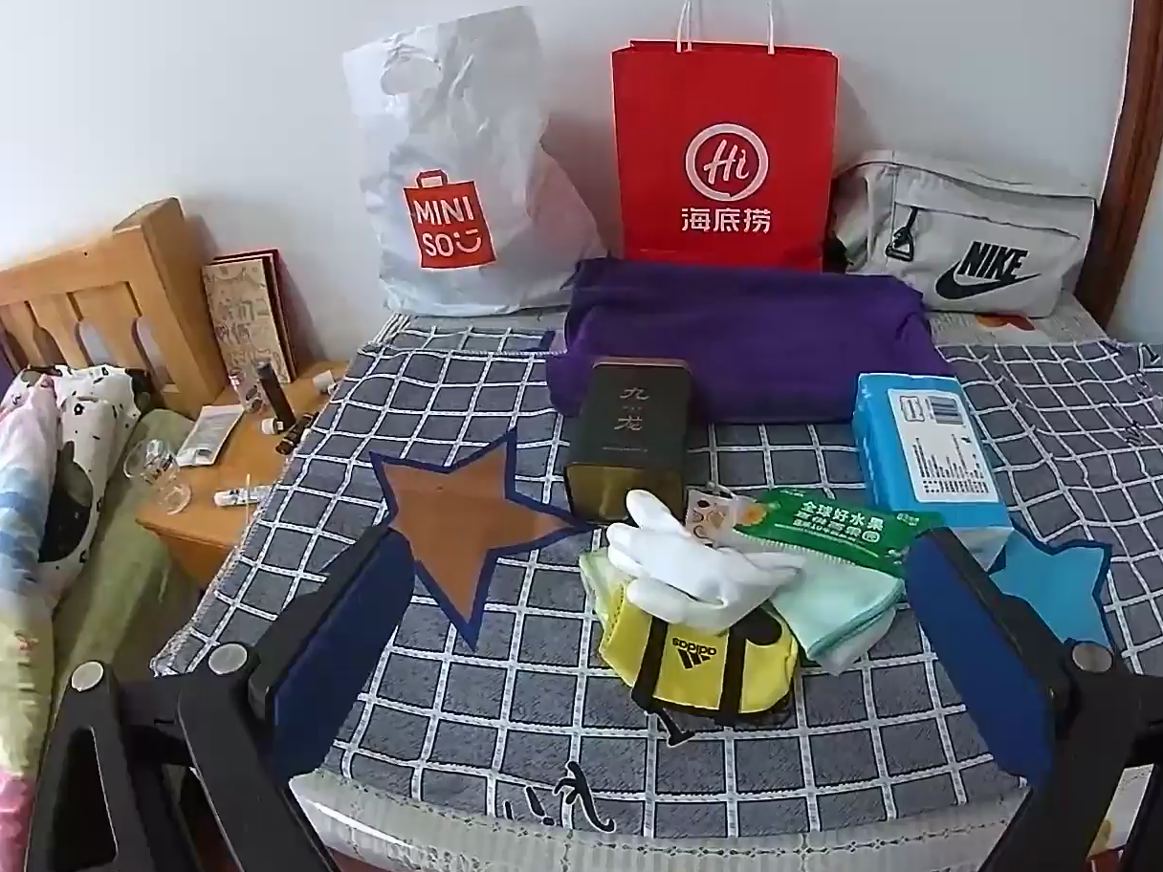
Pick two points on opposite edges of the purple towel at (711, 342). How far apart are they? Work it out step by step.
Real span ≈ 36.4 cm
Opposite edges: (564, 335), (938, 353)
Span in pixels = sqrt((938 - 564)^2 + (353 - 335)^2) = 374 px
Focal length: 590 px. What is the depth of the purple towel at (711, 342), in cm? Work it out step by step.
Depth = focal length * real span / span in pixels = 590 * 36.4 / 374 = 57.4 cm
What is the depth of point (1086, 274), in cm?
75.2
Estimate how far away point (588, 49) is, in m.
0.62
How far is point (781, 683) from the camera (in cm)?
28.4
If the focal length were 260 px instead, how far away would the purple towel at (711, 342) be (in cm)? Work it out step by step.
Depth = focal length * real span / span in pixels = 260 * 36.4 / 374 = 25.3 cm
